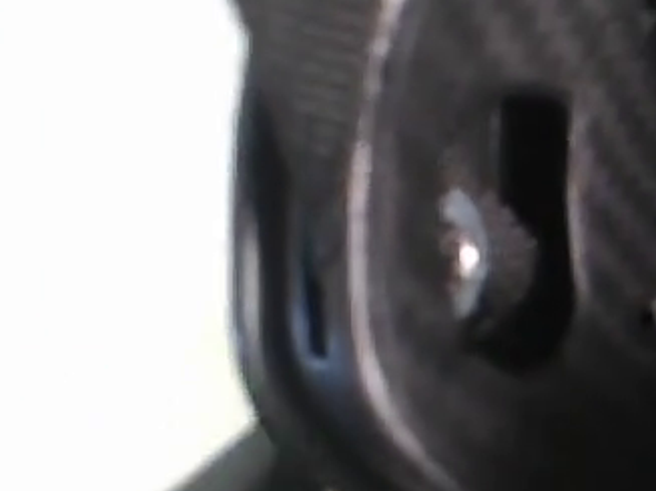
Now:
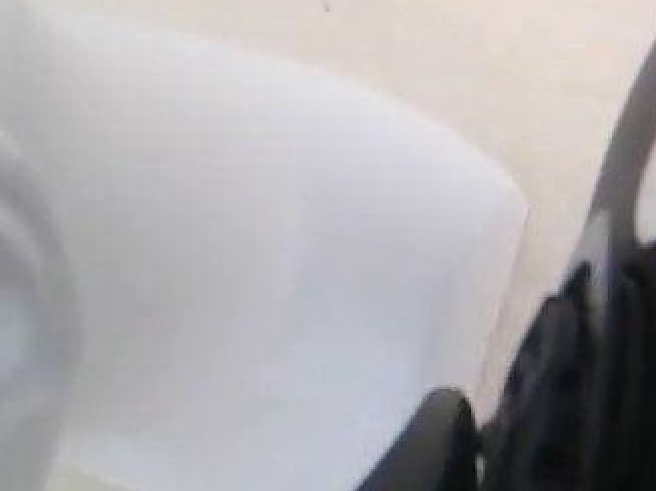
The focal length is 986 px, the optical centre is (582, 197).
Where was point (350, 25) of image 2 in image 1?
out of view
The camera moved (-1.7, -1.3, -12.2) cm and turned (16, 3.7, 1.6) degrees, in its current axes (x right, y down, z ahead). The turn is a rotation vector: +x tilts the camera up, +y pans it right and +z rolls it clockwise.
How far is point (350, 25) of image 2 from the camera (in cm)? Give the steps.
In image 1: out of view, so can't triangulate
Depth by eye ≈ 36.7 cm
